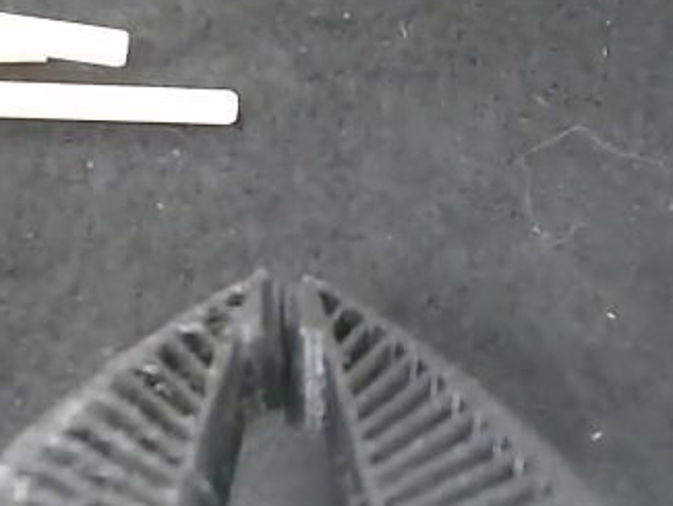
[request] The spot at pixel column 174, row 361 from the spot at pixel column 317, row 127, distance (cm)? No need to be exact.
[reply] approx 6 centimeters
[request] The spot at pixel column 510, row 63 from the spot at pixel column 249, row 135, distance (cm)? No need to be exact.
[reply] approx 5 centimeters
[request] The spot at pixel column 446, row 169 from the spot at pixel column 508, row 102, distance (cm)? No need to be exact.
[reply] approx 2 centimeters
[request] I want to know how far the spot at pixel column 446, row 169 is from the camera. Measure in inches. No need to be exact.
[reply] 7 inches.
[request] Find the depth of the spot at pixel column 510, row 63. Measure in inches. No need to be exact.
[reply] 7 inches, roughly.
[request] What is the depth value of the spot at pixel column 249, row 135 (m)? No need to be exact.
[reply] Close to 0.16 meters.
